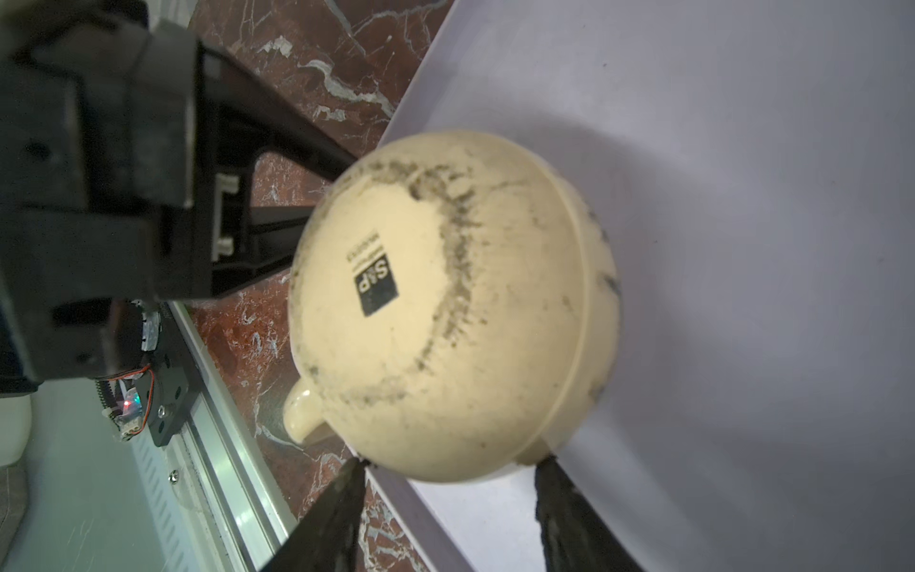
[request] Find how much the cream mug is above or below the end effector axis, per the wrist camera. I need it in inches. Just the number. Positive means up.
[reply] 2.1
